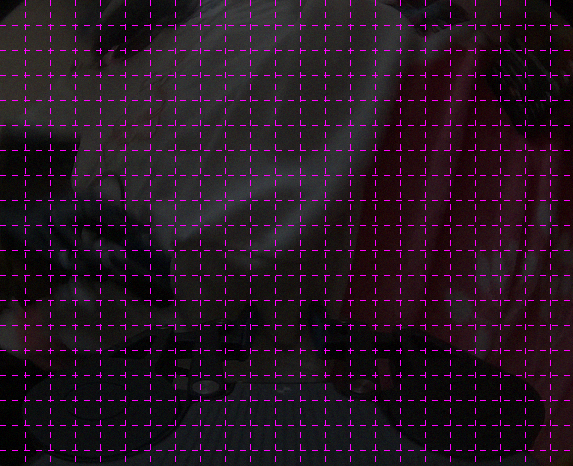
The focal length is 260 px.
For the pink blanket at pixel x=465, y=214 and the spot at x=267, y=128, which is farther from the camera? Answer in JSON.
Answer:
{"answer": "spot at x=267, y=128"}
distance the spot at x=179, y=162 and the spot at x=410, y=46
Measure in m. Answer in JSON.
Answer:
{"answer_m": 0.234}
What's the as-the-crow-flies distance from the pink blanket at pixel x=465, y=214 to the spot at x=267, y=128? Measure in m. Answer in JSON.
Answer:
{"answer_m": 0.136}
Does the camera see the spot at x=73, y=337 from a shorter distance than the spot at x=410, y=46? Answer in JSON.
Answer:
{"answer": false}
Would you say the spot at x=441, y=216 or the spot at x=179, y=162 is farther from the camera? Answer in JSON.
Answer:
{"answer": "spot at x=179, y=162"}
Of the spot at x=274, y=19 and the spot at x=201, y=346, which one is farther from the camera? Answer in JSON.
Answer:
{"answer": "spot at x=274, y=19"}
